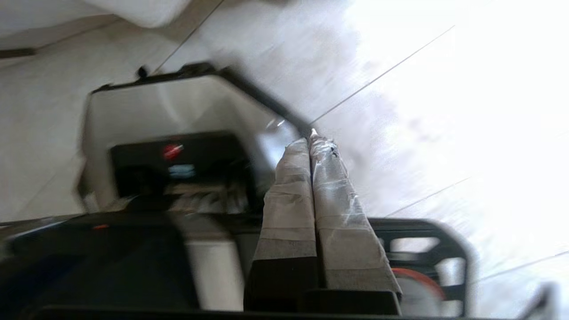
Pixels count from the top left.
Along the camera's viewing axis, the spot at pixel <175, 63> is 69 cm out.
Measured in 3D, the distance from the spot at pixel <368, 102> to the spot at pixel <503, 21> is 28 cm.
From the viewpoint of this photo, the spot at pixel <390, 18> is 57 cm away.
